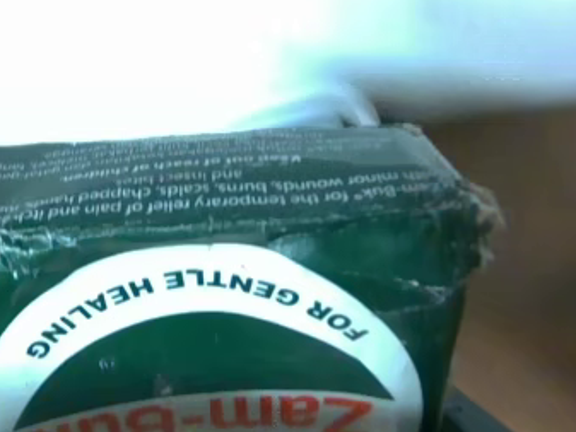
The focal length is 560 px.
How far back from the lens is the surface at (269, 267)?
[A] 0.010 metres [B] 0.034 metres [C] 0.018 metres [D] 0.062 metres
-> D
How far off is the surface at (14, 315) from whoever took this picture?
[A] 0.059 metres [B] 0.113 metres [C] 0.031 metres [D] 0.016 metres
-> A
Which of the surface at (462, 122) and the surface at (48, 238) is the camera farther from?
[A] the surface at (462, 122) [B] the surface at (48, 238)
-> A
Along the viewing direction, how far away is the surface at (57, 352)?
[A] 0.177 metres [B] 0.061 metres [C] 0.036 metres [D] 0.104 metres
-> B
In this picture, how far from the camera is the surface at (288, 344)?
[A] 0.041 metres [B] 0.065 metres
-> B
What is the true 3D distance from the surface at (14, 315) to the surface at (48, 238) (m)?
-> 0.010 metres
